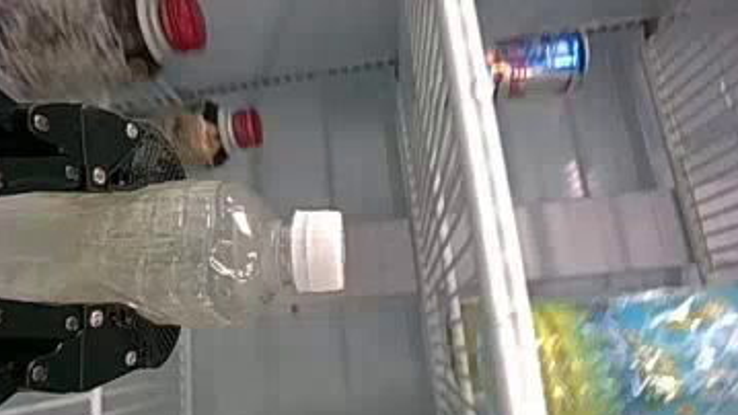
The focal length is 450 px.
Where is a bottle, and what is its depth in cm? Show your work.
Location: (177, 249)
Endpoints: (150, 187), (150, 317)
Size in the image = 317 - 187 = 130 px
Real size ≈ 4.5 cm
Depth = focal length · real size / size in the image = 450 · 4.5 / 130 = 15.6 cm
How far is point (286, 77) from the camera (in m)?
0.549
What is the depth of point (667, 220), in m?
0.468
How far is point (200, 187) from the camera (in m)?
0.155
